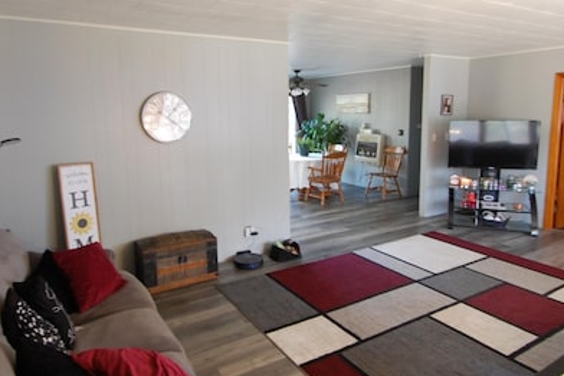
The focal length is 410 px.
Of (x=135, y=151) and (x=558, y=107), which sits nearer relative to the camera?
(x=135, y=151)

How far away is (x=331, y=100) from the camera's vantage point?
30.5ft

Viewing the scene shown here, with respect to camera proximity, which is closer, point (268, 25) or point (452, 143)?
point (268, 25)

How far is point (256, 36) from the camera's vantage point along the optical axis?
13.7 ft

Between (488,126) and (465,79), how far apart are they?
43.3 inches

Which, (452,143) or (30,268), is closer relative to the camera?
(30,268)

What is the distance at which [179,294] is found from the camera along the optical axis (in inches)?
152

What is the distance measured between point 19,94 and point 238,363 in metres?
2.77

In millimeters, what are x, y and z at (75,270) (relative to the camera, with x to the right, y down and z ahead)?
(-1361, 536, 2758)

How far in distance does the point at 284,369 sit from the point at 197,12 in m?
2.67

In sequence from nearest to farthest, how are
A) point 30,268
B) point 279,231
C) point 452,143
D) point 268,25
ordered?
point 30,268 → point 268,25 → point 279,231 → point 452,143

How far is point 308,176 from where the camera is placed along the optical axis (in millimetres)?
7735

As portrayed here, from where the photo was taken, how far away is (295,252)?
467 cm

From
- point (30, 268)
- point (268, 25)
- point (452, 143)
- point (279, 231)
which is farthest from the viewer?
point (452, 143)

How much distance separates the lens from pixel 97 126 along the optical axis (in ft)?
12.3

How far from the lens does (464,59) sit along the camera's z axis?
20.4 feet

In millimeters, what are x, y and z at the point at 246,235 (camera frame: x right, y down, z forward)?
(-400, 532, 4717)

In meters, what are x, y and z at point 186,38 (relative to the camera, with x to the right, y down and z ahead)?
(-0.94, -1.47, 3.98)

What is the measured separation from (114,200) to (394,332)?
2.72m

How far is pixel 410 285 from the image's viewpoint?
12.9 ft

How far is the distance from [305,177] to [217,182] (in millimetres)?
3618

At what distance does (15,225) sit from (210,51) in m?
2.37

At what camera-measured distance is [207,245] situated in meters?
4.05
